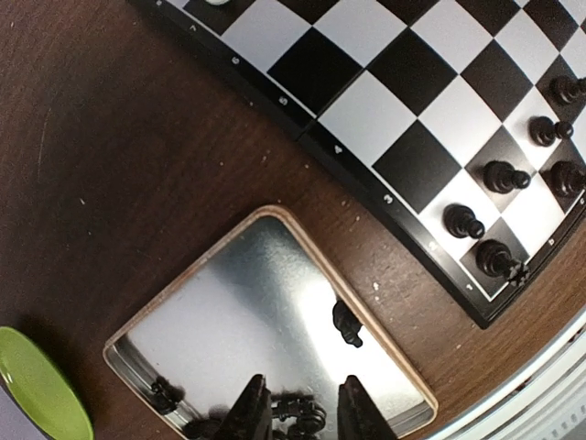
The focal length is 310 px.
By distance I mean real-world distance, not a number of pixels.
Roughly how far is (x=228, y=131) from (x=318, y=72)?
2.19 inches

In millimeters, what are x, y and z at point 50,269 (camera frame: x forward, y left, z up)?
(186, 196, -32)

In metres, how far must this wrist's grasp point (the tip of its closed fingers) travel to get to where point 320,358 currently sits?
0.08

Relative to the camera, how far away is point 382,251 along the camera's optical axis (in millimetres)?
157

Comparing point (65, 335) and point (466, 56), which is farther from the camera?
point (65, 335)

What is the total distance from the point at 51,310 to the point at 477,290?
0.31m

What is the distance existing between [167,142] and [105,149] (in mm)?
47

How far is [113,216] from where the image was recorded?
169mm

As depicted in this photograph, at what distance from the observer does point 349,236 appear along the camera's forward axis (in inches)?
6.18

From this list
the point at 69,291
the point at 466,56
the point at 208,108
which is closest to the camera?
the point at 466,56

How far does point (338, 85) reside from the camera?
0.418 ft

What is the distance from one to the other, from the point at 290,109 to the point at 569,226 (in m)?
0.16

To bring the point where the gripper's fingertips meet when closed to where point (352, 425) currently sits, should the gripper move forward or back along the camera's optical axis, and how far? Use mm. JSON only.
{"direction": "back", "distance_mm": 26}

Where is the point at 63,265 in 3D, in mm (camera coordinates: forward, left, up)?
(183, 178, -27)

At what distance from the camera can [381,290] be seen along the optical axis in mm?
161

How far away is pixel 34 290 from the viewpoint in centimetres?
19.4

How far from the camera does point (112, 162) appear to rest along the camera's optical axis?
16.3cm

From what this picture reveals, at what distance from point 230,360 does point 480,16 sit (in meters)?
0.24

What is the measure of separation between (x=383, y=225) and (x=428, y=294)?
0.05m

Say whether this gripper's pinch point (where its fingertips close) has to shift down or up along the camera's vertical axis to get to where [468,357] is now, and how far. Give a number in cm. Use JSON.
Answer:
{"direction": "down", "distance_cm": 2.9}

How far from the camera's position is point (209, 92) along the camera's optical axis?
0.15 meters

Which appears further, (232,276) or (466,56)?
(232,276)

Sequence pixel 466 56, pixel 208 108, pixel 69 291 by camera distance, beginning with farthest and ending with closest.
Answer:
pixel 69 291 → pixel 208 108 → pixel 466 56

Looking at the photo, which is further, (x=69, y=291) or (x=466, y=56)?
(x=69, y=291)

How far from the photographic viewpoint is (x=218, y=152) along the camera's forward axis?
0.509 feet

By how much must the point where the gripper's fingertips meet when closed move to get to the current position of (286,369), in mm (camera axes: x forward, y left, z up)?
(83, 10, -34)

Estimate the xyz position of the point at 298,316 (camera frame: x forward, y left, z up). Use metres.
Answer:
(0.167, 0.001, -0.049)
